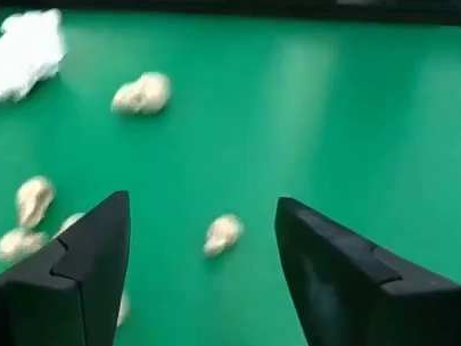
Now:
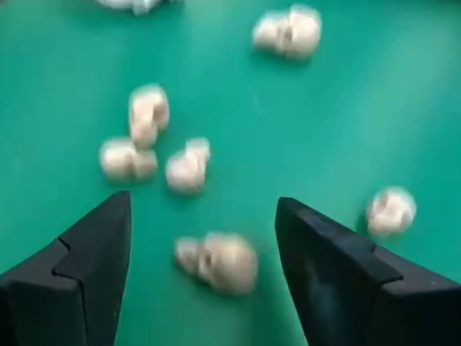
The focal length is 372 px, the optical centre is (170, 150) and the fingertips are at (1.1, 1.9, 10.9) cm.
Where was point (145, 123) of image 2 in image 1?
[29, 209]
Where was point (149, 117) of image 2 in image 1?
[33, 203]
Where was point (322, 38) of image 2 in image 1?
[174, 88]
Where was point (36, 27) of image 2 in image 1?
out of view
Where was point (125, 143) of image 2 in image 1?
[16, 232]
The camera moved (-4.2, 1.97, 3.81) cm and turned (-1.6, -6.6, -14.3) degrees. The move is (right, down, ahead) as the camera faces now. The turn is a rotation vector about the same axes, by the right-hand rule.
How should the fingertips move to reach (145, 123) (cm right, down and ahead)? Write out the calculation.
Match in image 1: (29, 209)
Lens distortion: small
With the camera's turn undone = (29, 209) rotated by (1.6, 6.6, 14.3) degrees = (68, 167)
Shift in x = 68 - 145 = -77 px
Pixels from centre = 68 - 170 = -102 px
Depth = (focal length · move right - pixels from centre · move ahead) / shift = (372 · (-4.2) - (-102) · 3.81) / (-77) = (-1562.4 - (-388.62)) / (-77) = -1173.78 / (-77) = 15.2 cm
Right of the camera = (x - centre x) · depth / focal length = (145 - 170) · 15.2 / 372 = -1.0 cm
Down from the camera = (y - centre y) · depth / focal length = (123 - 150) · 15.2 / 372 = -1.1 cm
Offset = (right, down, depth) - fingertips = (-1.0, -1.1, 15.2) - (1.1, 1.9, 10.9) = (-2.1, -3.0, 4.3) cm
Between the fingers? no
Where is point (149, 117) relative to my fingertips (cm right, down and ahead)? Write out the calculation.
Match in image 1: (33, 203)
Lens distortion: small
With the camera's turn undone = (33, 203) rotated by (1.6, 6.6, 14.3) degrees = (73, 162)
Shift in x = 73 - 149 = -76 px
Pixels from centre = 73 - 170 = -97 px
Depth = (focal length · move right - pixels from centre · move ahead) / shift = (372 · (-4.2) - (-97) · 3.81) / (-76) = (-1562.4 - (-369.57)) / (-76) = -1192.83 / (-76) = 15.7 cm
Right of the camera = (x - centre x) · depth / focal length = (149 - 170) · 15.7 / 372 = -0.9 cm
Down from the camera = (y - centre y) · depth / focal length = (117 - 150) · 15.7 / 372 = -1.4 cm
Offset = (right, down, depth) - fingertips = (-0.9, -1.4, 15.7) - (1.1, 1.9, 10.9) = (-2.0, -3.3, 4.8) cm
Between the fingers? no
